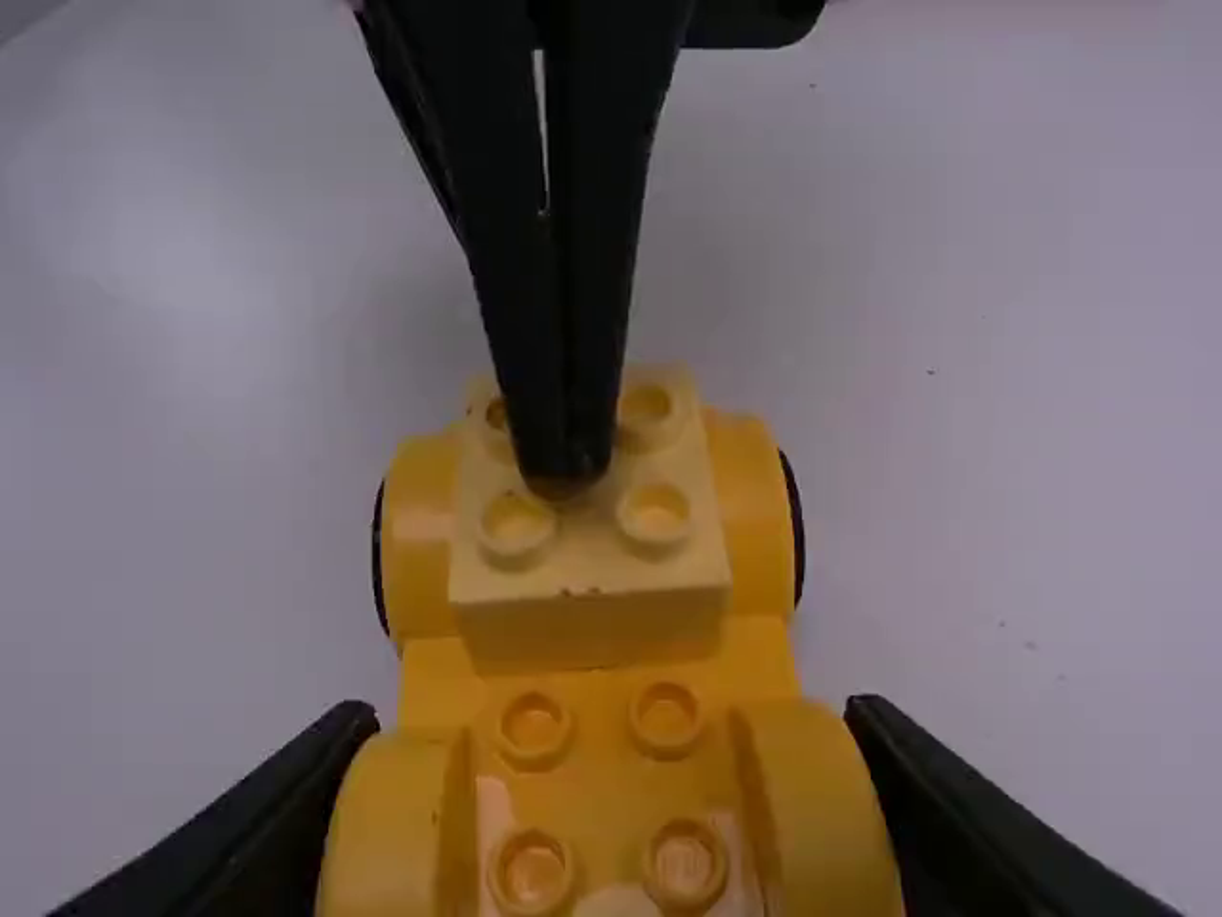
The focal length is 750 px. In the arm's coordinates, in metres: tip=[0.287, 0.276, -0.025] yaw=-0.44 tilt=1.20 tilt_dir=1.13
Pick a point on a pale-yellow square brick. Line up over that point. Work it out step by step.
Pale-yellow square brick: at (589, 577)
Going straight down, the gripper lands at: (618, 742)
Error right in the picture ≈ -0.003 m
Error up in the picture ≈ 0.011 m
Picture right, in the arm's axes = (cos(yaw), sin(yaw)) = (cos(-0.44), sin(-0.44)) = (0.905, -0.426)
Picture up, in the arm's axes = (-sin(yaw), cos(yaw)) = (0.426, 0.905)
Move = error right × picture right + error up × picture up = -0.003 × (0.905, -0.426) + 0.011 × (0.426, 0.905) = (0.002, 0.011) m
Goal = tip + move = (0.287, 0.276) + (0.002, 0.011) = (0.289, 0.287) m
Length of the move = √(0.002² + 0.011²) = 0.011 m
Lined up before the move (within 0.02 m)? 0.011 < 0.02, so yes
